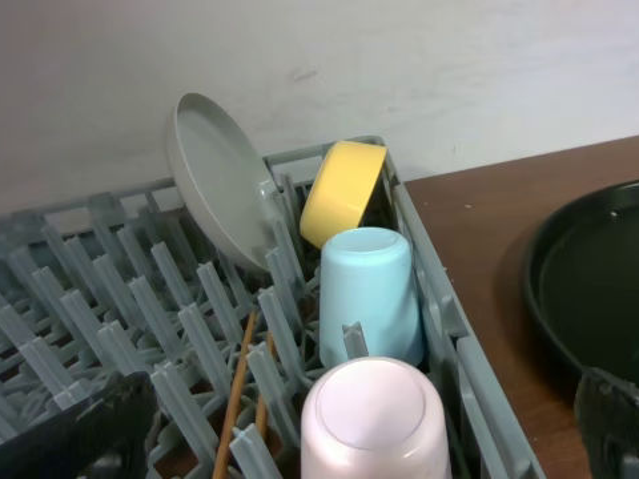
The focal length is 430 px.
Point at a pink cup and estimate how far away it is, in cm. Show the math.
Pixel: (372, 419)
Edge pixels: (301, 417), (445, 417)
Span in pixels = 445 - 301 = 144 px
True span ≈ 5.9 cm
Distance from the camera = focal length · true span / span in pixels = 430 · 5.9 / 144 = 17.6 cm
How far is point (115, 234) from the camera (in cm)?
49.5
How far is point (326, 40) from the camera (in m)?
0.531
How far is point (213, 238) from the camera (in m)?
0.330
